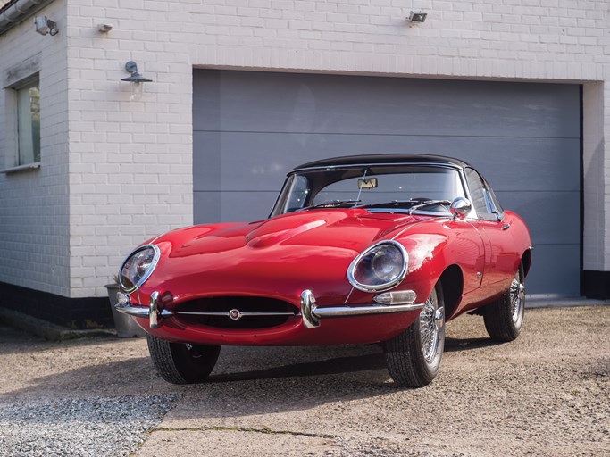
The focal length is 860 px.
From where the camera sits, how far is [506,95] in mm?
9758

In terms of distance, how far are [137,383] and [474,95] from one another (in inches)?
224

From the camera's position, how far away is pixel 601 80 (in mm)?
9781

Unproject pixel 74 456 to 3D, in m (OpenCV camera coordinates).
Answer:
(-0.98, 0.97, 3.66)

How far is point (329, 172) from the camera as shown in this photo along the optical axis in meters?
6.10

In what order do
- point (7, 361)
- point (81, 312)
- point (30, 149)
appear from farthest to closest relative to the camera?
point (30, 149), point (81, 312), point (7, 361)

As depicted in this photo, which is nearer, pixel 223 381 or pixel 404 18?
pixel 223 381

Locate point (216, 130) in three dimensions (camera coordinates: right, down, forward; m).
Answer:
(-0.90, -0.99, 8.75)

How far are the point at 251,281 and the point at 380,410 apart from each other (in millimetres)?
932

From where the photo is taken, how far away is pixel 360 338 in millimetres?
4535

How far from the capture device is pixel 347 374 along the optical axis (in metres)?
5.44

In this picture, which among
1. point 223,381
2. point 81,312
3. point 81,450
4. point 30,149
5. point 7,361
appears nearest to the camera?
point 81,450

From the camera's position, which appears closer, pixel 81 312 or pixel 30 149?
pixel 81 312

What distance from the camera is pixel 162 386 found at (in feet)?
17.3

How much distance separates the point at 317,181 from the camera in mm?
6160

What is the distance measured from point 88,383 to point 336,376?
159cm

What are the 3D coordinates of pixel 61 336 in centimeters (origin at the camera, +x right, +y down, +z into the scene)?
(-222, 98, 786)

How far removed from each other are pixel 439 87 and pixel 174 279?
221 inches

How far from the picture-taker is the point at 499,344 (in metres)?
6.60

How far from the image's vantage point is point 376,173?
5941mm

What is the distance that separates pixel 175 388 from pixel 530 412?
2.08 m

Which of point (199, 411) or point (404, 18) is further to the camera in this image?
point (404, 18)

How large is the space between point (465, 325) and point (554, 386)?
2.83 m
